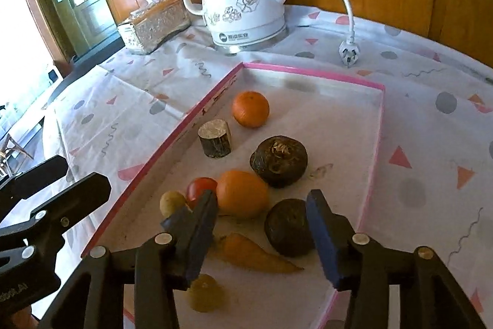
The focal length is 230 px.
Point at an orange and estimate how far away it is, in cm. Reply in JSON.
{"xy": [250, 109], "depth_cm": 22.9}
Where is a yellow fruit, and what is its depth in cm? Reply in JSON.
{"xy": [171, 200], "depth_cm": 17.6}
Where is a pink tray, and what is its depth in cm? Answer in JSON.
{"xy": [271, 314], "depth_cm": 12.3}
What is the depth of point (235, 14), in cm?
34.2
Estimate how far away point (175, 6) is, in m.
0.509
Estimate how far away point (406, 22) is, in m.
0.323
